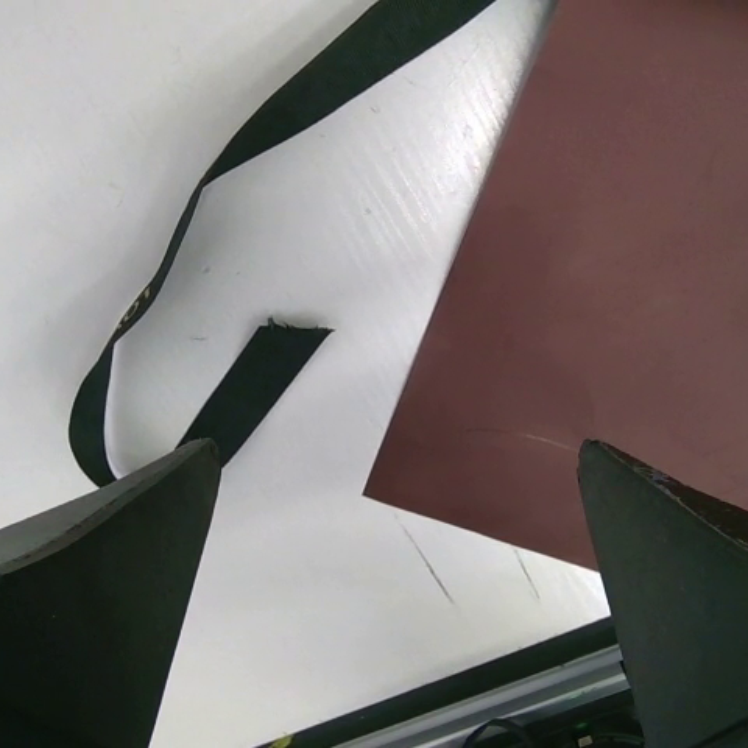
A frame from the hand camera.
### how far is the black ribbon seen at column 396, row 30 off the gripper centerline, left or right (millimetres)? Roughly is fine.
right: 8 mm

